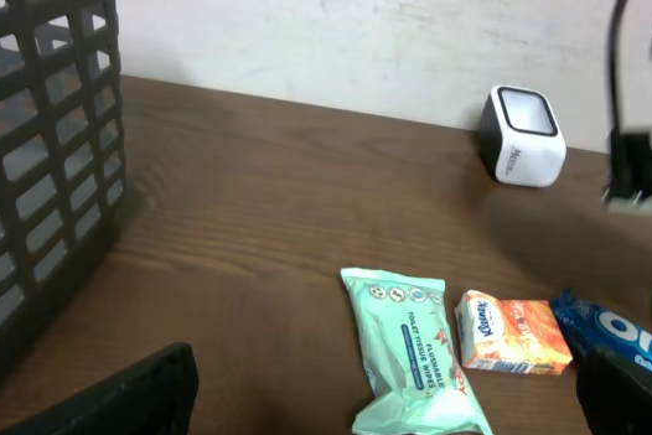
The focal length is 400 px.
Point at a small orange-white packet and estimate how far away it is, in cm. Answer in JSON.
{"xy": [512, 341], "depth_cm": 27.7}
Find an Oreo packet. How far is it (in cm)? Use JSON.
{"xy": [595, 327], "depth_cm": 30.3}
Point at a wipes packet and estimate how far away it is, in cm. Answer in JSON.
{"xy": [424, 404], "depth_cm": 23.0}
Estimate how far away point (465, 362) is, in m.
0.279
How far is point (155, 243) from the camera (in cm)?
32.0
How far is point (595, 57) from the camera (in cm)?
57.0
